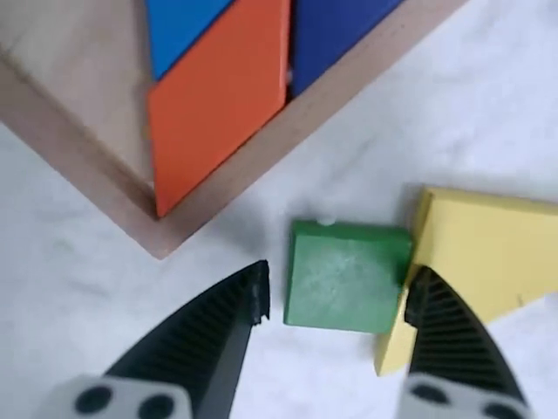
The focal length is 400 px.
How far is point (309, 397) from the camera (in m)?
0.148
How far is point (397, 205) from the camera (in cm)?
11.6
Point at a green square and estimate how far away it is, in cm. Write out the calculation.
Location: (343, 274)
Edge pixels: (287, 272), (404, 281)
Size in pixels = sqrt((404 - 287)^2 + (281 - 272)^2) = 117 px
True size ≈ 3.6 cm
Distance from the camera = focal length * true size / size in pixels = 400 * 3.6 / 117 = 12.3 cm
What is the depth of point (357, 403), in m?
0.148
